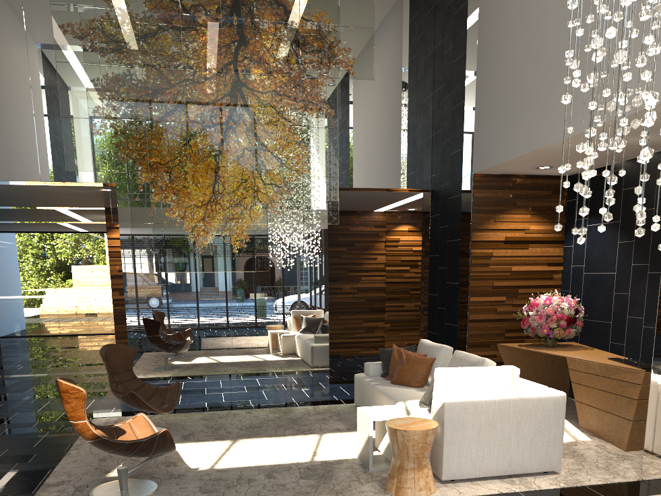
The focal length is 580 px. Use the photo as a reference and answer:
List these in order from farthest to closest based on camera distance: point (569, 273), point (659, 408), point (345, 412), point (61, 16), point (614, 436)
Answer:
point (569, 273) > point (61, 16) > point (345, 412) > point (614, 436) > point (659, 408)

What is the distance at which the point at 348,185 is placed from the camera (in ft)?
28.2

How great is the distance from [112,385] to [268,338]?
2885mm

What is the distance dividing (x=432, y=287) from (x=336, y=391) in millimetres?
2124

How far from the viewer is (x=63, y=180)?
7.81 meters

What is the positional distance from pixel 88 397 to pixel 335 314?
5.18 metres

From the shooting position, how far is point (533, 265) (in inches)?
301

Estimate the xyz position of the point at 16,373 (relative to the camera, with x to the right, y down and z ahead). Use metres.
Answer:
(-5.37, 2.10, 9.70)

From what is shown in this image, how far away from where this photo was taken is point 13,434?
5.81 metres

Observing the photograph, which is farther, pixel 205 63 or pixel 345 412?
pixel 205 63

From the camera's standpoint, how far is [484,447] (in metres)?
4.27

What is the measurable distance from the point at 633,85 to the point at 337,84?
3.65 meters

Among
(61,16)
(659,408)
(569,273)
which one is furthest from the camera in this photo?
(569,273)

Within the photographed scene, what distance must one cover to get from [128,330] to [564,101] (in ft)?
21.2

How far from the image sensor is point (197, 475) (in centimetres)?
446

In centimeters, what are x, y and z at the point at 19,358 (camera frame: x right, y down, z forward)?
(-634, 219, 1163)

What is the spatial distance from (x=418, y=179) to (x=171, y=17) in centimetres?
374

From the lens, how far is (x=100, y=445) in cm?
391

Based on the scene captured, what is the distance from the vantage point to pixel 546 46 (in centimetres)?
612

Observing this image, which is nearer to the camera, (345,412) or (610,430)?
(610,430)

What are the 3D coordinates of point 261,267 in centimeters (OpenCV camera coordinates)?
(-85, 24, 737)

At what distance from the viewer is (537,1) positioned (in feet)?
20.8

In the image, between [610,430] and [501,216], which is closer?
[610,430]
